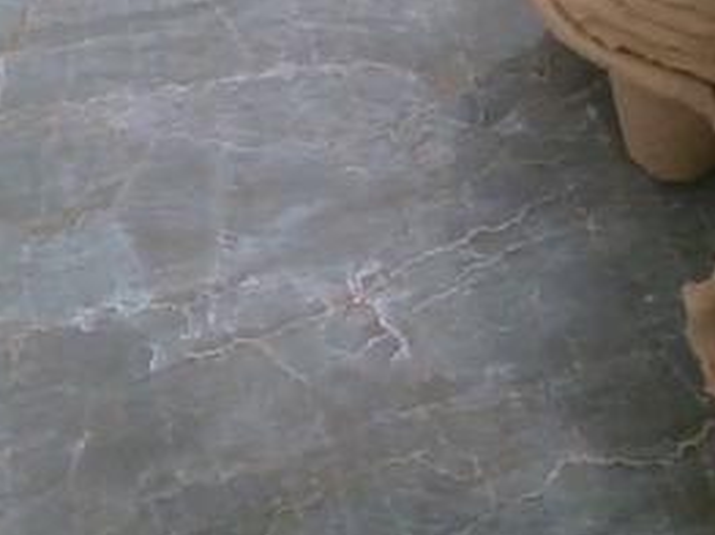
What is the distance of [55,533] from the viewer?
193 millimetres

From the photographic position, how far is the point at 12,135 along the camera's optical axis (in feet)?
0.803

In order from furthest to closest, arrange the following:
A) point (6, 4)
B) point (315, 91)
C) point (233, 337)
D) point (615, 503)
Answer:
point (6, 4)
point (315, 91)
point (233, 337)
point (615, 503)

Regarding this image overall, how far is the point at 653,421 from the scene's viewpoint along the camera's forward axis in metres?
0.200

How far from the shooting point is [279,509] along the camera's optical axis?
19.4 cm

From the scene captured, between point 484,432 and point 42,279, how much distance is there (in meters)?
0.096

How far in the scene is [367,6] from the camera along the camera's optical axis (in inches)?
10.35

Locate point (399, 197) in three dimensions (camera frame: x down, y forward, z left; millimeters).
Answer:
(-15, 230, -9)

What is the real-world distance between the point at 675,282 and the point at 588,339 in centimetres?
2.3

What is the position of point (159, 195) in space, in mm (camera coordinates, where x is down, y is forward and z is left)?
(-16, 233, 43)

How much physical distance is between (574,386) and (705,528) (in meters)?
0.033

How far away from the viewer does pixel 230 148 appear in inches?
9.45

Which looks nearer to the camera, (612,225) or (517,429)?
(517,429)

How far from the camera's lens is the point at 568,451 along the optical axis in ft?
0.649

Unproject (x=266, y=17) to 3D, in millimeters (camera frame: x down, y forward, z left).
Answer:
(-62, 263, 23)

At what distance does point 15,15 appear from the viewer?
0.877ft

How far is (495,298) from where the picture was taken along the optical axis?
216 mm

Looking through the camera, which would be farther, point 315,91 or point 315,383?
point 315,91

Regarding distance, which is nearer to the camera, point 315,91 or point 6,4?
point 315,91

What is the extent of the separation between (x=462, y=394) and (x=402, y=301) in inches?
0.91

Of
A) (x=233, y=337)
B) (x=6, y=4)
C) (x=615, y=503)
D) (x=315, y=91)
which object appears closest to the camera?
(x=615, y=503)

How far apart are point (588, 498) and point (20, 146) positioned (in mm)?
145

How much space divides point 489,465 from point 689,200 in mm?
74
